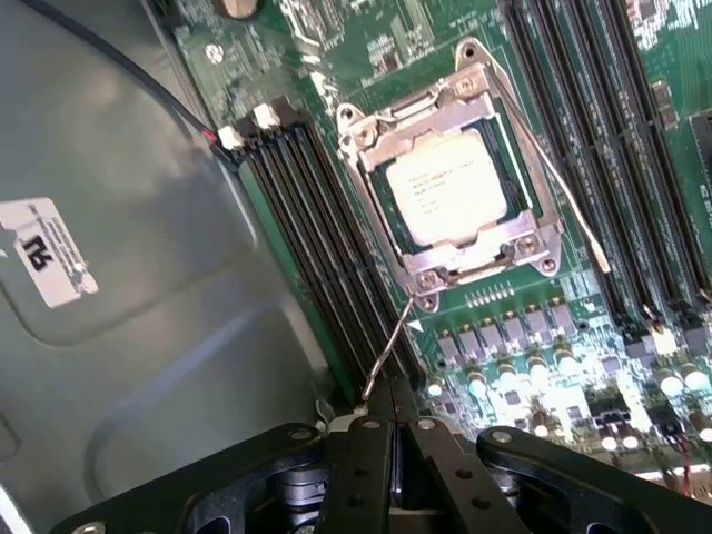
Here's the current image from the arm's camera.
- the depth at the grey case wall at [122, 302]?
- 139 millimeters.
- What's the depth of the cpu at [448, 187] in this frame?
- 185 millimeters.
- Kindly provide the distance between the point at [614, 260] and the point at [184, 239].
- 176 millimeters.
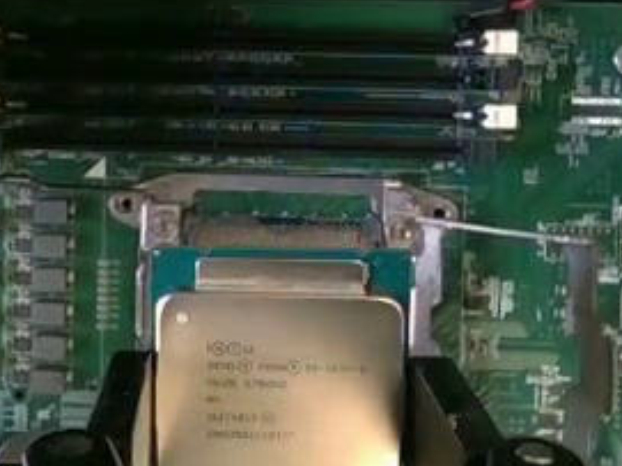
- the depth at the cpu at [274, 400]?
- 148 millimeters.
- What's the depth of the point at [269, 81] in this frame?
- 268 millimeters.
- Kindly provide the distance between the socket at [271, 228] and the point at [278, 430].
- 128 millimeters.
